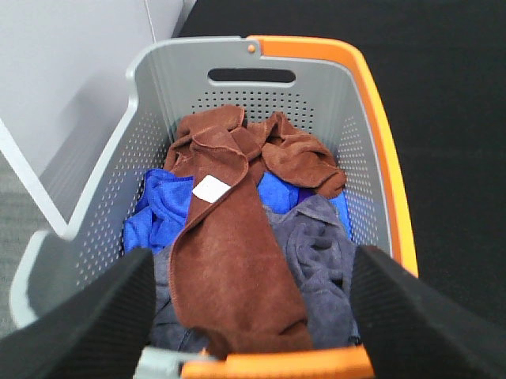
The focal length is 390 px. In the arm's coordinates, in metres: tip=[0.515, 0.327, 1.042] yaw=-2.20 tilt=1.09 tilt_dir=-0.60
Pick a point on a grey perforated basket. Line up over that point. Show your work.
Grey perforated basket: at (157, 86)
Spot straight below the gripper: below the picture
Error right in the picture ≈ -0.122 m
Error up in the picture ≈ 0.349 m
Picture right, in the arm's axes = (cos(yaw), sin(yaw)) = (cos(-2.20), sin(-2.20)) = (-0.589, -0.808)
Picture up, in the arm's axes = (-sin(yaw), cos(yaw)) = (0.808, -0.589)
Move = error right * picture right + error up * picture up = -0.122 * (-0.589, -0.808) + 0.349 * (0.808, -0.589) = (0.354, -0.107) m
Goal = tip + move = (0.515, 0.327) + (0.354, -0.107) = (0.869, 0.220) m
Distance to move = sqrt(0.354^2 + (-0.107)^2) = 0.370 m
Lined up already (within 0.02 m)? 0.370 >= 0.02, so no
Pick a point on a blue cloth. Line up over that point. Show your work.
Blue cloth: at (162, 209)
Spot straight below the gripper: below the picture
Error right in the picture ≈ -0.103 m
Error up in the picture ≈ 0.199 m
Picture right, in the arm's axes = (cos(yaw), sin(yaw)) = (cos(-2.20), sin(-2.20)) = (-0.589, -0.808)
Picture up, in the arm's axes = (-sin(yaw), cos(yaw)) = (0.808, -0.589)
Move = error right * picture right + error up * picture up = -0.103 * (-0.589, -0.808) + 0.199 * (0.808, -0.589) = (0.221, -0.034) m
Goal = tip + move = (0.515, 0.327) + (0.221, -0.034) = (0.736, 0.293) m
Distance to move = sqrt(0.221^2 + (-0.034)^2) = 0.224 m
Lined up already (within 0.02 m)? 0.224 >= 0.02, so no
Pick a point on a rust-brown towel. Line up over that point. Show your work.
Rust-brown towel: at (233, 236)
Spot straight below the gripper: below the picture
Error right in the picture ≈ -0.021 m
Error up in the picture ≈ 0.144 m
Picture right, in the arm's axes = (cos(yaw), sin(yaw)) = (cos(-2.20), sin(-2.20)) = (-0.589, -0.808)
Picture up, in the arm's axes = (-sin(yaw), cos(yaw)) = (0.808, -0.589)
Move = error right * picture right + error up * picture up = -0.021 * (-0.589, -0.808) + 0.144 * (0.808, -0.589) = (0.129, -0.068) m
Goal = tip + move = (0.515, 0.327) + (0.129, -0.068) = (0.644, 0.259) m
Distance to move = sqrt(0.129^2 + (-0.068)^2) = 0.146 m
Lined up already (within 0.02 m)? 0.146 >= 0.02, so no
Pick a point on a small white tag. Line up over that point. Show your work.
Small white tag: at (211, 189)
Spot straight below the gripper: below the picture
Error right in the picture ≈ -0.045 m
Error up in the picture ≈ 0.200 m
Picture right, in the arm's axes = (cos(yaw), sin(yaw)) = (cos(-2.20), sin(-2.20)) = (-0.589, -0.808)
Picture up, in the arm's axes = (-sin(yaw), cos(yaw)) = (0.808, -0.589)
Move = error right * picture right + error up * picture up = -0.045 * (-0.589, -0.808) + 0.200 * (0.808, -0.589) = (0.188, -0.081) m
Goal = tip + move = (0.515, 0.327) + (0.188, -0.081) = (0.703, 0.246) m
Distance to move = sqrt(0.188^2 + (-0.081)^2) = 0.205 m
Lined up already (within 0.02 m)? 0.205 >= 0.02, so no
